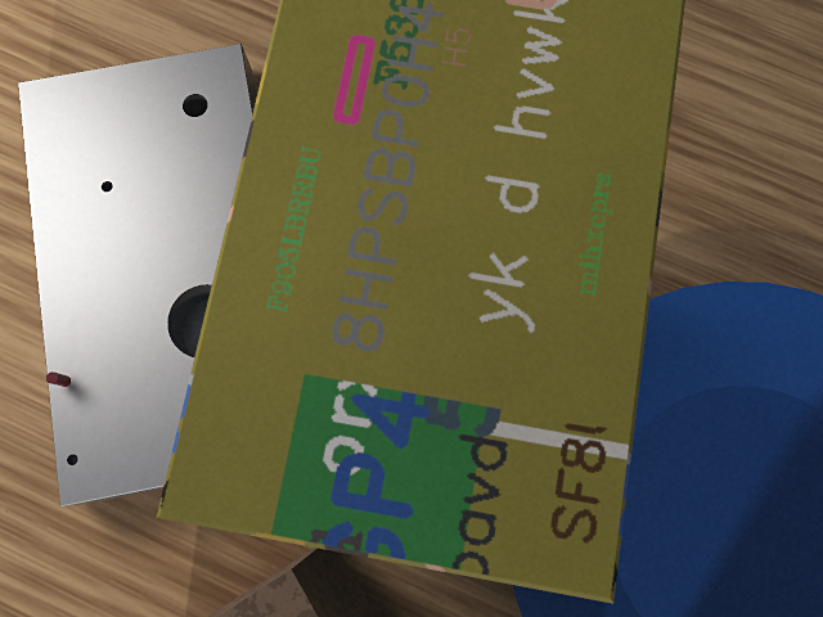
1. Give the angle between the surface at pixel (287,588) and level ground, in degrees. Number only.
0
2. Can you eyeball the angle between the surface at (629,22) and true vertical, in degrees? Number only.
90
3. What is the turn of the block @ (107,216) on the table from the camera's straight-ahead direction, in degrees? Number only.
11
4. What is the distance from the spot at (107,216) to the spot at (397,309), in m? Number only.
0.280
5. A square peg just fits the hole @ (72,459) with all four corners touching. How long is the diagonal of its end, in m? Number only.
0.005
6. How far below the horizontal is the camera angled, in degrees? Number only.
78
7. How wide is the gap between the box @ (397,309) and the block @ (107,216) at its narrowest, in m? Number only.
0.006
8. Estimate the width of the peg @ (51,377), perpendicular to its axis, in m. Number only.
0.005
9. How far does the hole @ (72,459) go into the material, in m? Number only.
0.006
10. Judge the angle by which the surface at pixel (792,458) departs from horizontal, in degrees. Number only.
0
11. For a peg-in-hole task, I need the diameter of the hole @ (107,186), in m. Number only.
0.006
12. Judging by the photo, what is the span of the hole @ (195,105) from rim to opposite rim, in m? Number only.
0.012
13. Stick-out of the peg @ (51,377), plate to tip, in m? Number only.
0.013
